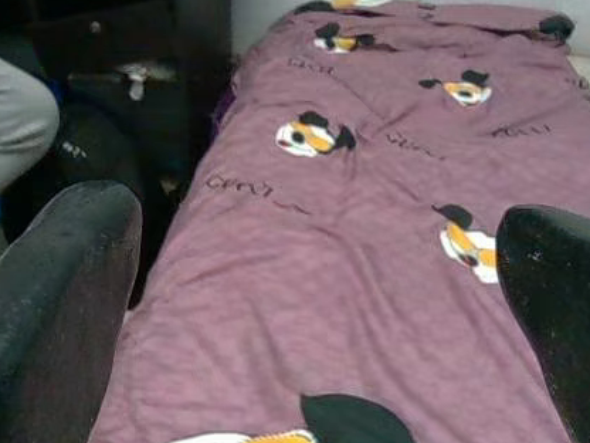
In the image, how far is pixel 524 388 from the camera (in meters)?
0.50

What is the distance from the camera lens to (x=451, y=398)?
0.49 meters

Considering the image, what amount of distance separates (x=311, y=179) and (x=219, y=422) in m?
0.38

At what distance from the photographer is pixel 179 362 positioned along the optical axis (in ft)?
1.69

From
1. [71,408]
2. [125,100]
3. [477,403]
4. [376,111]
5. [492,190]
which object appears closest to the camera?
[71,408]

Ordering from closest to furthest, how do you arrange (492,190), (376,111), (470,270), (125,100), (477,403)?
(477,403) → (470,270) → (492,190) → (376,111) → (125,100)

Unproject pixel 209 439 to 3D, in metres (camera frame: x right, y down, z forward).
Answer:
(-0.066, 0.165, 0.452)

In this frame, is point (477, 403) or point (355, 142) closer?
point (477, 403)

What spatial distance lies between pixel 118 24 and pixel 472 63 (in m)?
0.66

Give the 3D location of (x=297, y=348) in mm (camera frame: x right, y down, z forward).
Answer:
(1, 113, 529)

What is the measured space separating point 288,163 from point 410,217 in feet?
0.64

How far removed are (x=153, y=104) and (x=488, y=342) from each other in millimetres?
818

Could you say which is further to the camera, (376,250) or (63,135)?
(63,135)

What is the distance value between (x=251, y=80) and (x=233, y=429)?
0.74 meters

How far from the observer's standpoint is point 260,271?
0.61 m

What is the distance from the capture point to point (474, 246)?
65.8 centimetres

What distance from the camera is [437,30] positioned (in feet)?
3.87

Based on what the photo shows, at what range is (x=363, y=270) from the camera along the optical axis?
614 mm

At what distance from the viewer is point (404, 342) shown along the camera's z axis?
53.6 centimetres

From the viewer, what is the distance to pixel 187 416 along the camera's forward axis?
0.47 meters

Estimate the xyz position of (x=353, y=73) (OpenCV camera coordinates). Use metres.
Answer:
(0.106, -0.270, 1.041)

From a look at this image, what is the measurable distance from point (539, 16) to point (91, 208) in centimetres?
130.6

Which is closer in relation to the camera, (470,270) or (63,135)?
(470,270)
